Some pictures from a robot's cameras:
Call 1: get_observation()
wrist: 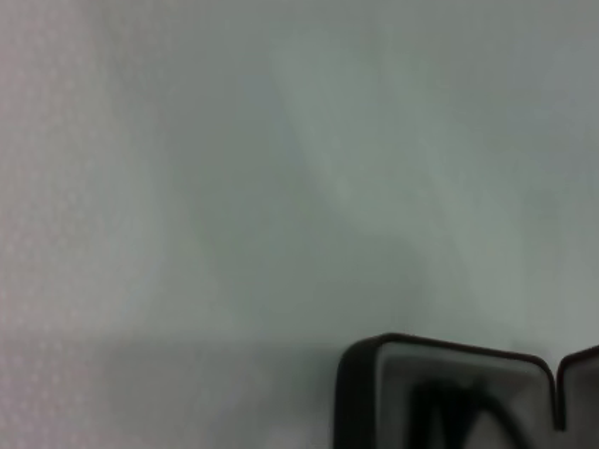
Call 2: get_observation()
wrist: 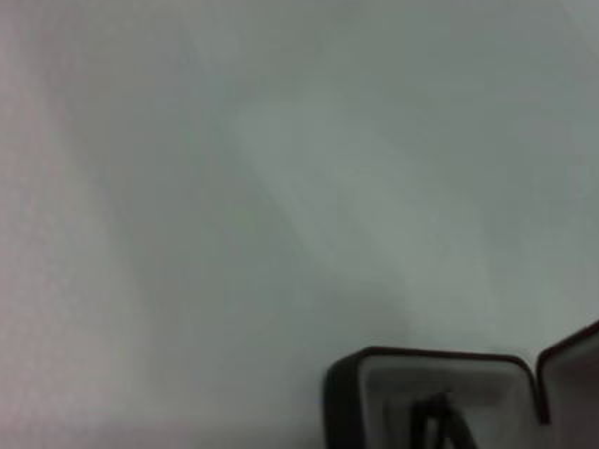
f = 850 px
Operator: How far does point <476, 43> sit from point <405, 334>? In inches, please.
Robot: Best guess: 4.6 in.
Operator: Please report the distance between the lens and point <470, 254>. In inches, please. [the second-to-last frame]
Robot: Close to 9.6 in.
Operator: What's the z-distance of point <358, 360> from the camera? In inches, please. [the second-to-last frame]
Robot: It's roughly 7.7 in from the lens.
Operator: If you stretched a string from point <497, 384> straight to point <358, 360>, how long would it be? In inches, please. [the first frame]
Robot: The distance is about 1.5 in.
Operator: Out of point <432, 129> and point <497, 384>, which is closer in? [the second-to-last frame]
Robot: It looks like point <497, 384> is nearer.
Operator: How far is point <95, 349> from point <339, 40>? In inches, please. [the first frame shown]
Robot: My estimate is 4.2 in.
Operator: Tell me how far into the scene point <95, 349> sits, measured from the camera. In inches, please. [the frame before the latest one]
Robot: It's 7.1 in away.
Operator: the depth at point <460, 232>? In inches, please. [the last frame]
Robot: 10.2 in.
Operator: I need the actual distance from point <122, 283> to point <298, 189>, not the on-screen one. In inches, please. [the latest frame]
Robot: Straight line: 2.3 in.
